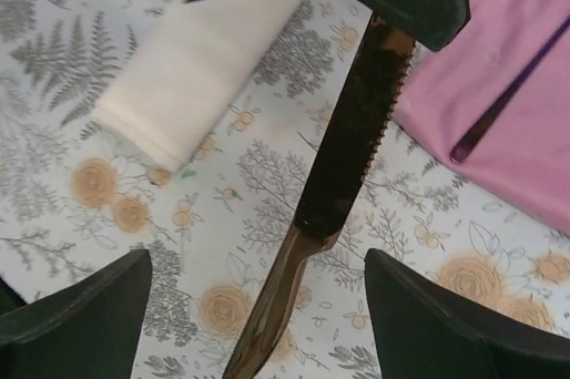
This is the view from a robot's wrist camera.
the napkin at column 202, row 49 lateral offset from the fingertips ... Left 1.6 inches.
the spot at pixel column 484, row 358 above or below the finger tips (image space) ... Below.
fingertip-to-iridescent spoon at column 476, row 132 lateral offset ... Right 5.8 inches.
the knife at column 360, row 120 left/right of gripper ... Right.
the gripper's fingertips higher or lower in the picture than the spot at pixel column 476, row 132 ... Lower.
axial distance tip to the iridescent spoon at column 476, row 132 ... 5.7 inches.
